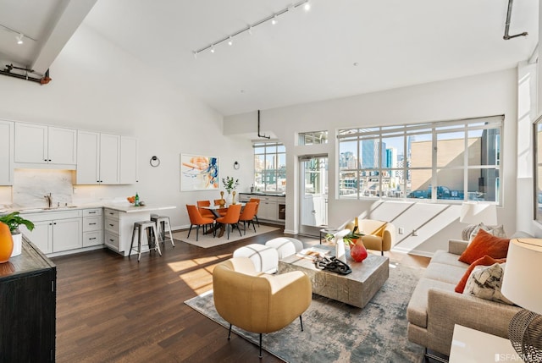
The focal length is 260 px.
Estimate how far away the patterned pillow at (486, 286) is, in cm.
186.7
